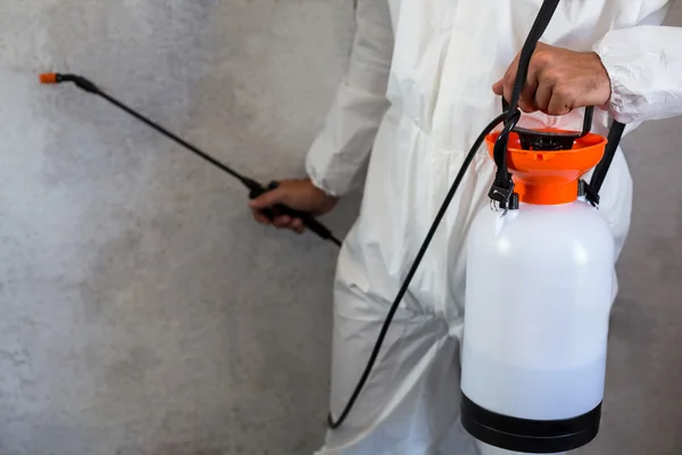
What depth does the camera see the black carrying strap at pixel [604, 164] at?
1.44 metres.

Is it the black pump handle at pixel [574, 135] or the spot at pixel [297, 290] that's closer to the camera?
The black pump handle at pixel [574, 135].

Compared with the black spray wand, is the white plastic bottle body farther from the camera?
No.

